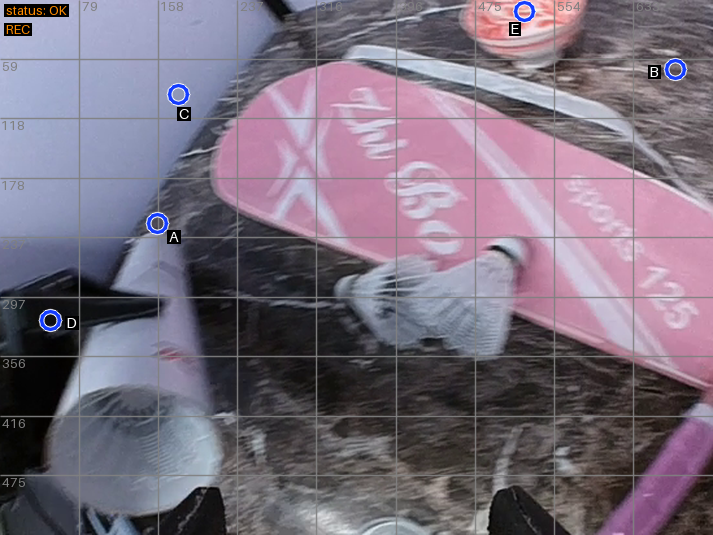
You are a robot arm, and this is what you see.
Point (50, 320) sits 18.1 cm from the camera.
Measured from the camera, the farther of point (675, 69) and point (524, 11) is point (524, 11).
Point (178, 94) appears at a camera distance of 68.3 cm.
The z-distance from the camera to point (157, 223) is 59.6 cm.
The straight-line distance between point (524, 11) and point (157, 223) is 53.9 cm.
